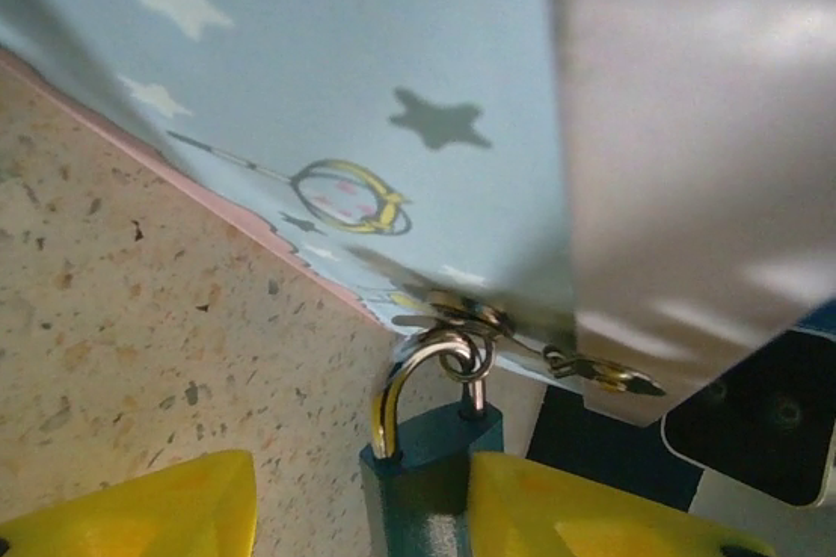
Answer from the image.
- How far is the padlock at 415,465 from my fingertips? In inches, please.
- 0.4 in
